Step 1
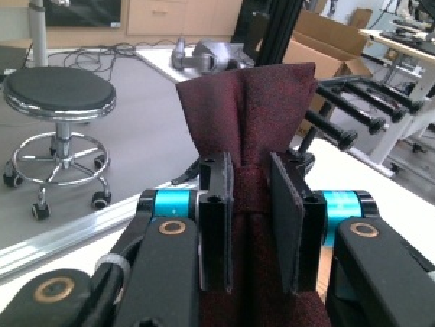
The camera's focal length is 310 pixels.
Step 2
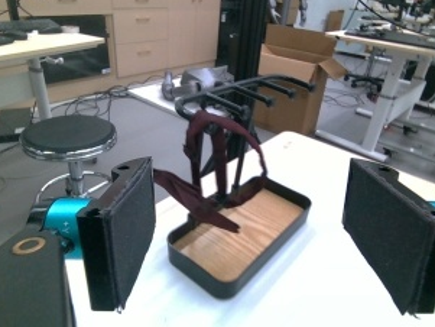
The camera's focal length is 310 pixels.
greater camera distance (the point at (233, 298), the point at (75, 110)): The point at (75, 110)
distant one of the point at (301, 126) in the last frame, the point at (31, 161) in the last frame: The point at (301, 126) in the last frame
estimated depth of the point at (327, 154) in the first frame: 56 centimeters
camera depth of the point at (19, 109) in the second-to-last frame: 87 centimeters
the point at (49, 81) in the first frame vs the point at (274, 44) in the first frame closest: The point at (49, 81) in the first frame
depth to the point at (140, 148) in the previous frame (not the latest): 153 centimeters
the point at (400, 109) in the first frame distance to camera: 22 centimeters
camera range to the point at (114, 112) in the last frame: 234 centimeters
